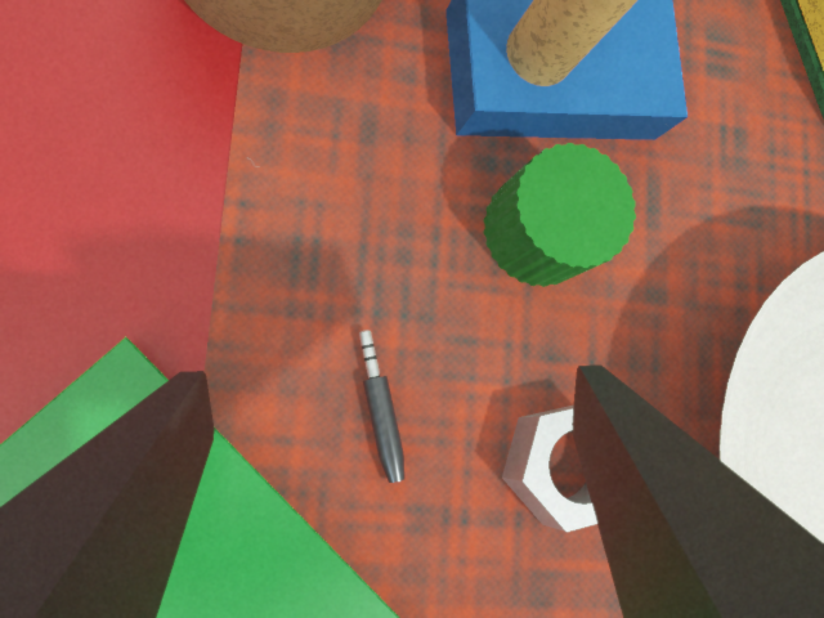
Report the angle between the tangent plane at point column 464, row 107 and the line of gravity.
0 degrees.
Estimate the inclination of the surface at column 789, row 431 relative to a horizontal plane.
0 degrees.
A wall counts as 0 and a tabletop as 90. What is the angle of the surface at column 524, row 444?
0 degrees.
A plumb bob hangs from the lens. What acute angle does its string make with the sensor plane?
74 degrees.
